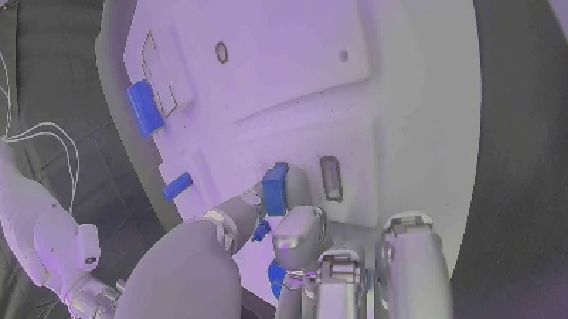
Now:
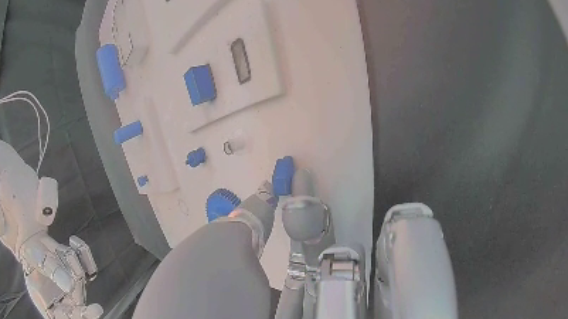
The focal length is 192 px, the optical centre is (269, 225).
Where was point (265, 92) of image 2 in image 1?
[358, 220]
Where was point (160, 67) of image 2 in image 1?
[213, 127]
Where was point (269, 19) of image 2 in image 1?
[375, 144]
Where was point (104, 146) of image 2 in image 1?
[139, 163]
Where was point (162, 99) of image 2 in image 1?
[216, 160]
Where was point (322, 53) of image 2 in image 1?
[425, 198]
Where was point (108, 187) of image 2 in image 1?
[141, 188]
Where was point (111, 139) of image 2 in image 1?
[147, 161]
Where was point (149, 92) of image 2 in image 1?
[197, 145]
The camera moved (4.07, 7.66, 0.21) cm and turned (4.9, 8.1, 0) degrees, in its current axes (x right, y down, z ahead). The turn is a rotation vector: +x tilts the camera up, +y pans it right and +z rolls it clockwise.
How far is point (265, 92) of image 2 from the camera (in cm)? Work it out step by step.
In image 1: (358, 220)
Lens distortion: too large to triangulate
Estimated depth: about 11.5 cm
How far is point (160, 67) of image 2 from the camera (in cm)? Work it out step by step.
In image 1: (213, 127)
Lens distortion: too large to triangulate
Estimated depth: about 16.2 cm
